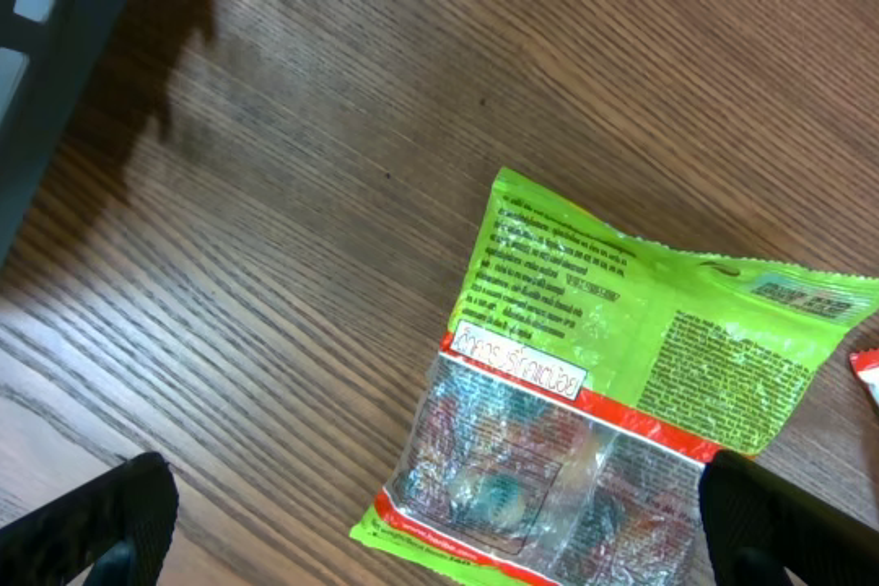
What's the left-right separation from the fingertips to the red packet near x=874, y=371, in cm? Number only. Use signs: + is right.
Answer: 17.2
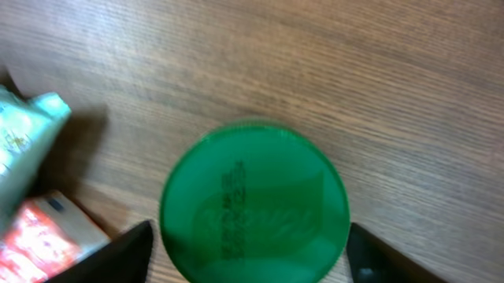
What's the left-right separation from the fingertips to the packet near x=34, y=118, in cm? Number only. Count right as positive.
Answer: -11.8
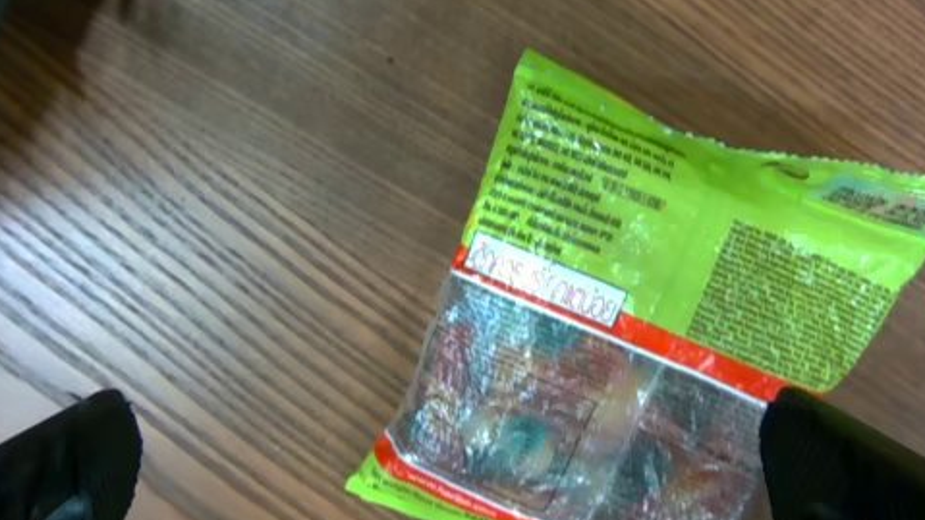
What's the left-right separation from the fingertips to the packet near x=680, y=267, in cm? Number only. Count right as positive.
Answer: 6.8
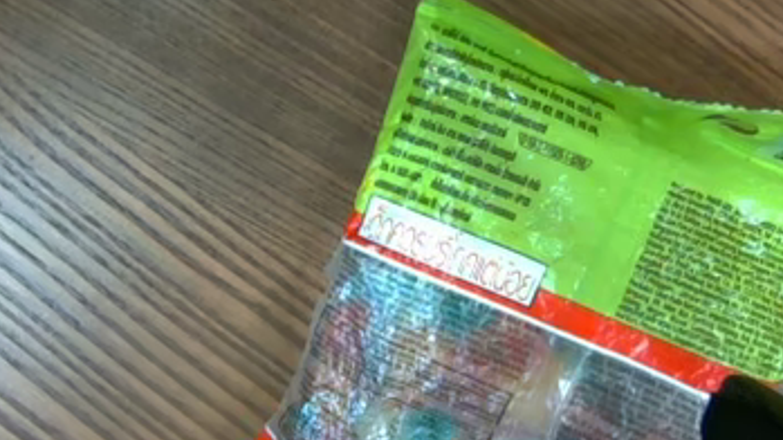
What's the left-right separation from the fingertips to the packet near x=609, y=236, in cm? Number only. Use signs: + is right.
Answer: 6.8
